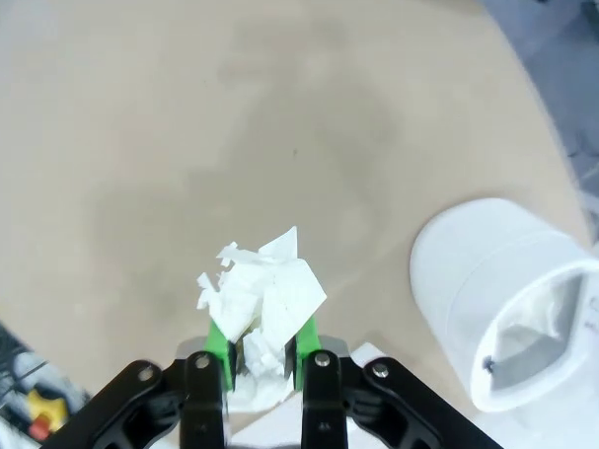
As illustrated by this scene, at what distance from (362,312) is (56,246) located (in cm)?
30.8

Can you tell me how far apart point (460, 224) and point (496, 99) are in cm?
11.7

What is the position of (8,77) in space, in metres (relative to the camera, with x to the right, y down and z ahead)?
(-0.259, -0.134, 0.223)

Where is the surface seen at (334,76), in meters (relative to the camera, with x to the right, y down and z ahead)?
(0.026, -0.111, 0.253)

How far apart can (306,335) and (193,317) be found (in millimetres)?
245

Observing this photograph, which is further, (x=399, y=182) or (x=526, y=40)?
(x=526, y=40)

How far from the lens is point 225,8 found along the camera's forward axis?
0.226 metres

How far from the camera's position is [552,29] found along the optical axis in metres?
1.013

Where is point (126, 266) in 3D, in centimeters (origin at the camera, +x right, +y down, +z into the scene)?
(-16.0, 3.9, 30.5)

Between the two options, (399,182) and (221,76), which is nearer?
(221,76)

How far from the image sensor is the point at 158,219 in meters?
0.289

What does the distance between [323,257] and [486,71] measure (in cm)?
21.7

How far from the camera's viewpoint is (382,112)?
0.874 ft

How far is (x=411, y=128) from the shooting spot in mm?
273

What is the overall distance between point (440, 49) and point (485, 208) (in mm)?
136

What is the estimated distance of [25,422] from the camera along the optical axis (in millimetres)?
549

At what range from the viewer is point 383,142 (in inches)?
10.87

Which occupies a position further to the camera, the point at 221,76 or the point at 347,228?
the point at 347,228

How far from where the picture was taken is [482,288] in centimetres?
21.0

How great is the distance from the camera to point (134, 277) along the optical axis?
0.309 meters

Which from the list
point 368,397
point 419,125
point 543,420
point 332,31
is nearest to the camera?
point 368,397

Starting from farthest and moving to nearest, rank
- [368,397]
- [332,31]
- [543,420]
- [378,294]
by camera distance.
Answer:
[543,420] > [378,294] > [332,31] > [368,397]

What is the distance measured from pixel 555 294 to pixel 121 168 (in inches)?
14.49
